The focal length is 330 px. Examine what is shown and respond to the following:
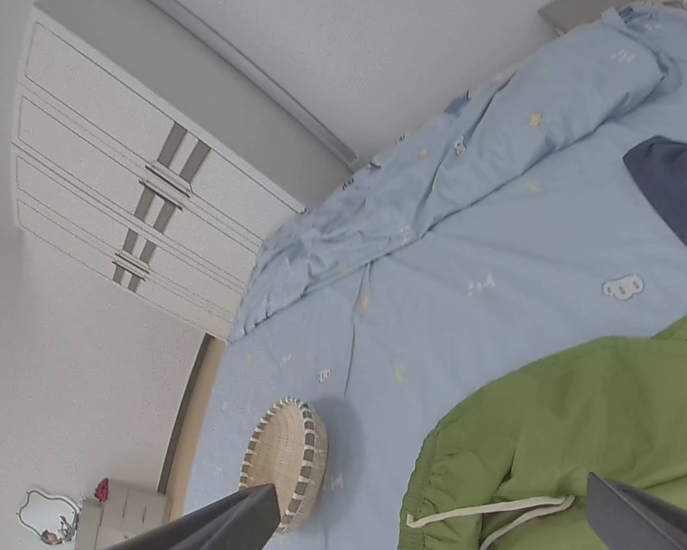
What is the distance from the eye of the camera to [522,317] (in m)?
0.420

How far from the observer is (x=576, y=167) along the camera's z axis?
0.485 m

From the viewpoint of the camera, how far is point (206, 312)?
232.2 cm

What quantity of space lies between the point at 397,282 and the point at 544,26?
134.7 centimetres

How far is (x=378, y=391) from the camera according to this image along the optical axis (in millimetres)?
567

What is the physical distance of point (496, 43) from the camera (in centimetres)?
121.0

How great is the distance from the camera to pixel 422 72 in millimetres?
1402

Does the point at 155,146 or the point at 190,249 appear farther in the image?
the point at 190,249

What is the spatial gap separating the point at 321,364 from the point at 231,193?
1030 millimetres

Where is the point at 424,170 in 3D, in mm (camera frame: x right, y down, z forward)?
(183, -252, 769)

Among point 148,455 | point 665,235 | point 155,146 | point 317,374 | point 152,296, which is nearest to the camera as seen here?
point 665,235

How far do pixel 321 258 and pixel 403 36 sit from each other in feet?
3.577

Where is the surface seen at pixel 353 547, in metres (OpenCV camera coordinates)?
(-0.006, 0.415, 0.417)

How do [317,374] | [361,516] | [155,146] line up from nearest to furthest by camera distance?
1. [361,516]
2. [317,374]
3. [155,146]

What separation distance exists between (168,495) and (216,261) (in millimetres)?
2458

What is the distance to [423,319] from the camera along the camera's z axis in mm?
580

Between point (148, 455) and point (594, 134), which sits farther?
point (148, 455)

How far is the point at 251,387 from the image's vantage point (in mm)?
1025

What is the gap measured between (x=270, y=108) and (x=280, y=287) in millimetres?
1003

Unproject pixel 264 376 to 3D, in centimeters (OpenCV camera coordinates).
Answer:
(-24.5, 29.6, 98.3)

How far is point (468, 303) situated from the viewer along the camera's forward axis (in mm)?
515

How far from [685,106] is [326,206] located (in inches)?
43.45

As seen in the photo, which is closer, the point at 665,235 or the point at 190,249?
the point at 665,235
